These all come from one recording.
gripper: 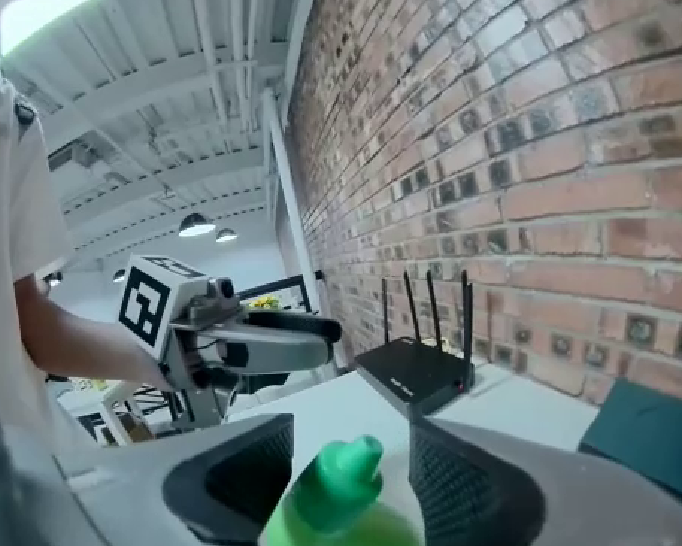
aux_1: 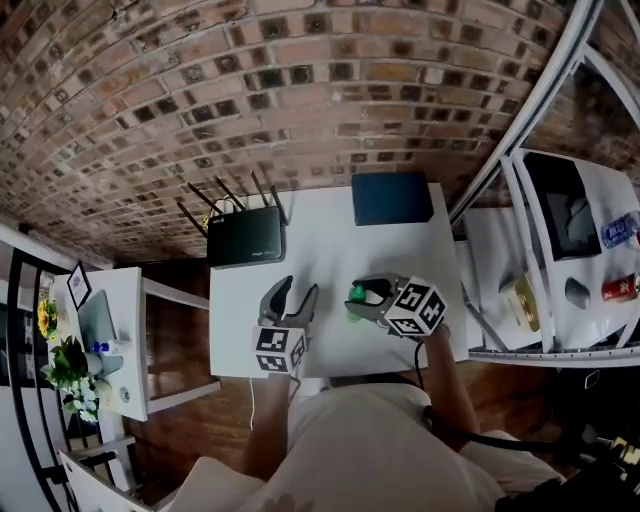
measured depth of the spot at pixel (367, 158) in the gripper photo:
774 millimeters
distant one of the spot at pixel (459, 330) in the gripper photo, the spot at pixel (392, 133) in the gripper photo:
The spot at pixel (392, 133) in the gripper photo
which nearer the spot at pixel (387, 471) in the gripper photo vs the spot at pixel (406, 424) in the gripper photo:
The spot at pixel (387, 471) in the gripper photo
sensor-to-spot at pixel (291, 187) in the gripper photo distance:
1620 millimeters
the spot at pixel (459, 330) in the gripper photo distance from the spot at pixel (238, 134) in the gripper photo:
3415 millimeters
